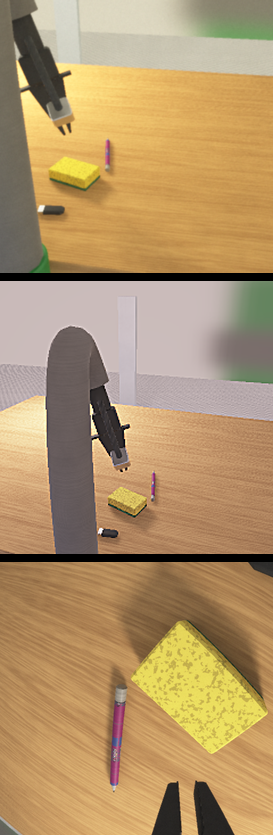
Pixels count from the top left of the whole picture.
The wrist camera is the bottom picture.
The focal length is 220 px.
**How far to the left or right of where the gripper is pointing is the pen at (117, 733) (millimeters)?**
56 mm left

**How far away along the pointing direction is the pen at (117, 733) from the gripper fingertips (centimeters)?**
10.3 cm

